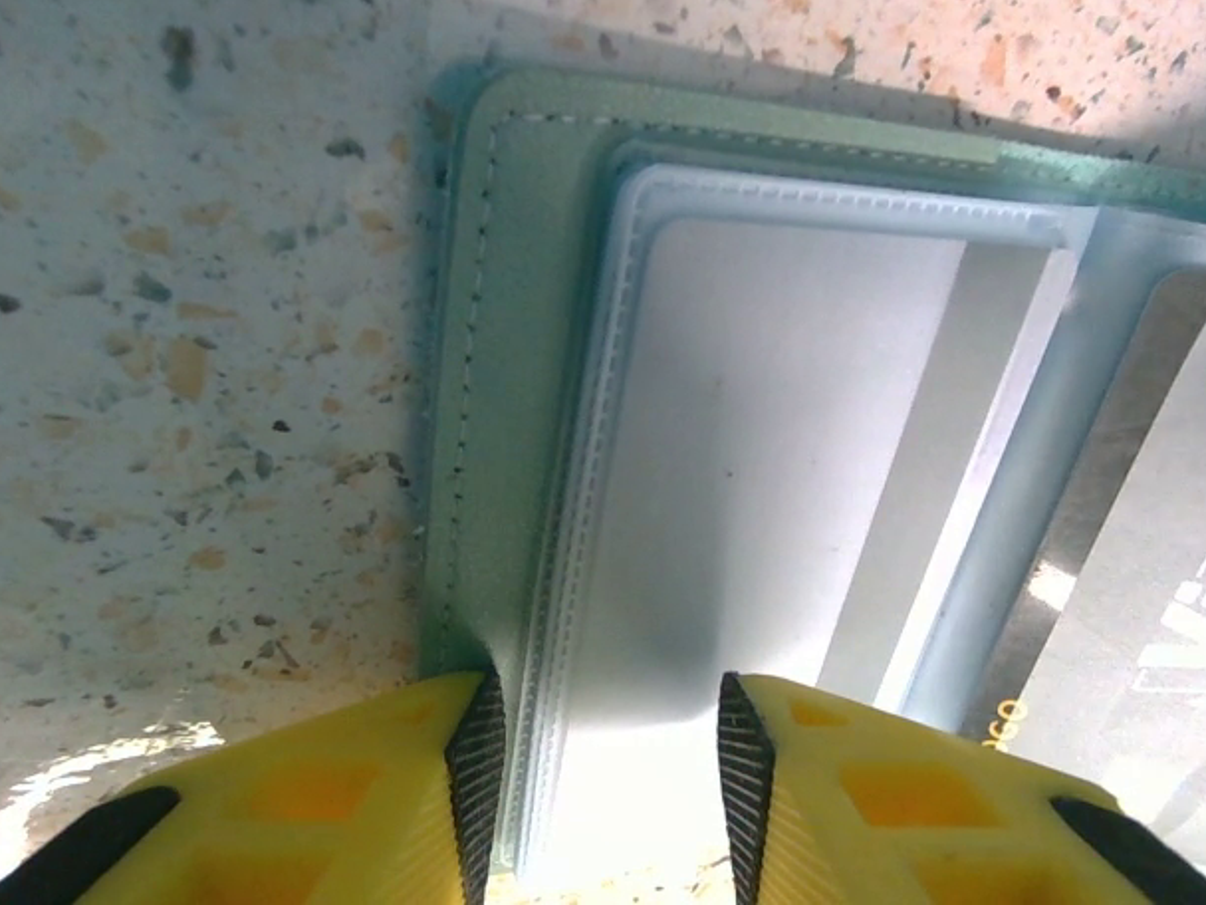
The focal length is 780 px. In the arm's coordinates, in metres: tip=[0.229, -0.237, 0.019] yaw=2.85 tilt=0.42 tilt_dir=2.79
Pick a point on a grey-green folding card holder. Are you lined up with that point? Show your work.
Grey-green folding card holder: pixel (550, 145)
Spot straight below the gripper: (611, 711)
Gap right in the picture: about -0.002 m
Gap up in the picture: about 0.064 m
Picture right, in the arm's axes = (cos(yaw), sin(yaw)) = (cos(2.85), sin(2.85)) = (-0.958, 0.287)
Picture up, in the arm's axes = (-sin(yaw), cos(yaw)) = (-0.287, -0.958)
Move = gap right * picture right + gap up * picture up = -0.002 * (-0.958, 0.287) + 0.064 * (-0.287, -0.958) = (-0.016, -0.062) m
Target = tip + move = (0.229, -0.237) + (-0.016, -0.062) = (0.213, -0.299) m
Distance to move = sqrt((-0.016)^2 + (-0.062)^2) = 0.064 m
Lined up (within 0.02 m)? 0.064 >= 0.02, so no
